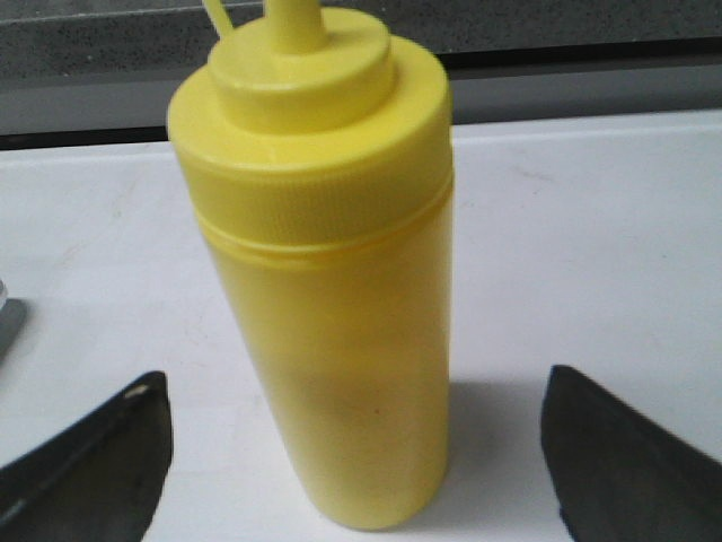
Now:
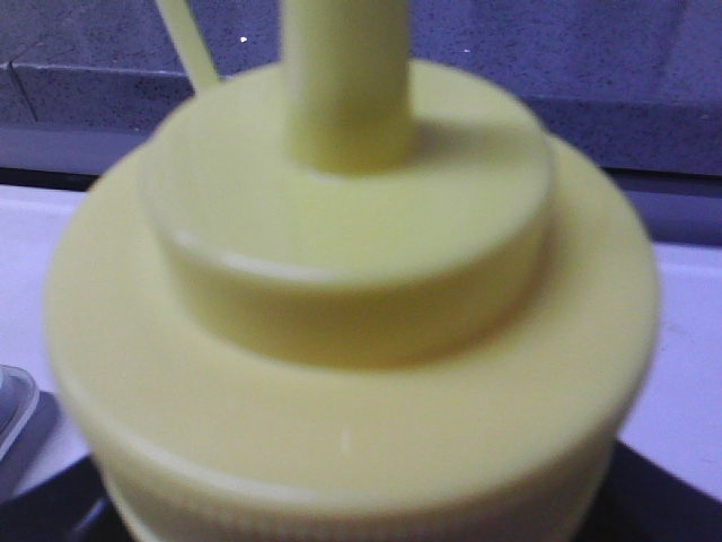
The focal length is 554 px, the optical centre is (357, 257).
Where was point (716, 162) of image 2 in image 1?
[563, 35]
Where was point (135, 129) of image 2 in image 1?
[63, 77]
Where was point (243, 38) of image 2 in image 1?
out of view
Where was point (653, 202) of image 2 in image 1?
[525, 87]
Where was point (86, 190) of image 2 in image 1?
[25, 150]
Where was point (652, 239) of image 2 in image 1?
[531, 122]
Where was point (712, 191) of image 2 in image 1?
[570, 68]
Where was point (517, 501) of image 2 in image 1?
on the gripper
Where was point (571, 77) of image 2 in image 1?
out of view
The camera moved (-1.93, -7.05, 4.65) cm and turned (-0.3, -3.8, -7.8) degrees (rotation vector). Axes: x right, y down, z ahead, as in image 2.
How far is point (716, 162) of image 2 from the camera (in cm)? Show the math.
In image 1: (563, 35)
Lens distortion: small
Corrected for the turn = (563, 35) rotated by (0.3, 3.8, 7.8) degrees = (636, 59)
Shift in y = 59 − 162 = -103 px
Pixels from centre = 59 − 257 = -198 px
Depth = (focal length × move down − pixels from centre × move ahead) / shift = (554 × (-7.05) − (-198) × 4.65) / (-103) = (-3905.7 − (-920.7)) / (-103) = -2985 / (-103) = 29.0 cm
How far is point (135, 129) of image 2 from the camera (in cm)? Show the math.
In image 1: (63, 77)
Lens distortion: small
Corrected for the turn = (63, 77) rotated by (0.3, 3.8, 7.8) degrees = (134, 45)
Shift in y = 45 − 129 = -84 px
Pixels from centre = 45 − 257 = -212 px
Depth = (focal length × move down − pixels from centre × move ahead) / shift = (554 × (-7.05) − (-212) × 4.65) / (-84) = (-3905.7 − (-985.8)) / (-84) = -2919.9 / (-84) = 34.8 cm
